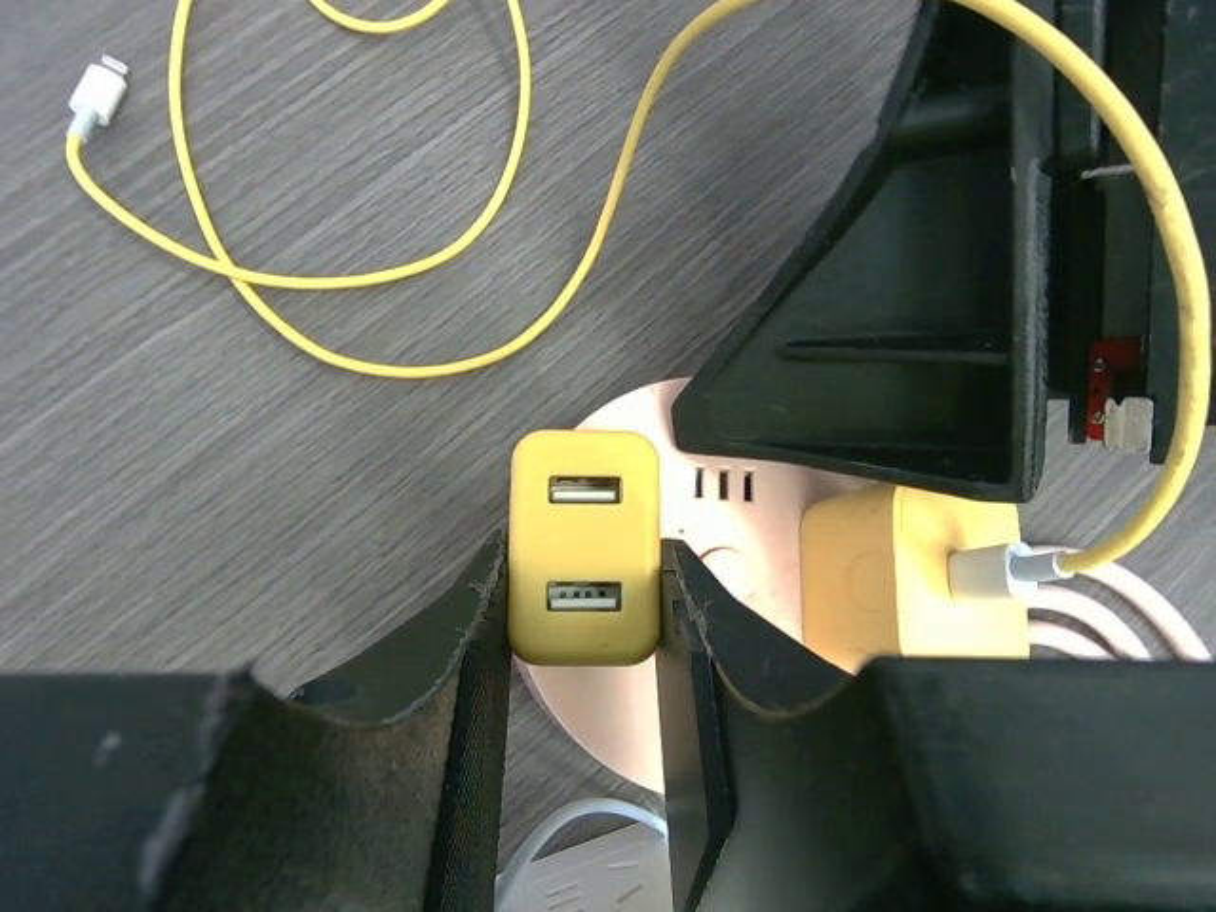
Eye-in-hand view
Operator: Could you tell me the width of the small yellow adapter at (584, 485)?
Options: 0.026 m | 0.039 m | 0.058 m | 0.087 m
Robot: 0.026 m
Operator: Estimate the actual length of the small yellow adapter at (584, 485).
Options: 0.154 m | 0.039 m | 0.078 m
Robot: 0.039 m
Operator: The yellow plug at (880, 542) and the small yellow adapter at (584, 485): which is further from the camera?
Options: the yellow plug | the small yellow adapter
Robot: the yellow plug
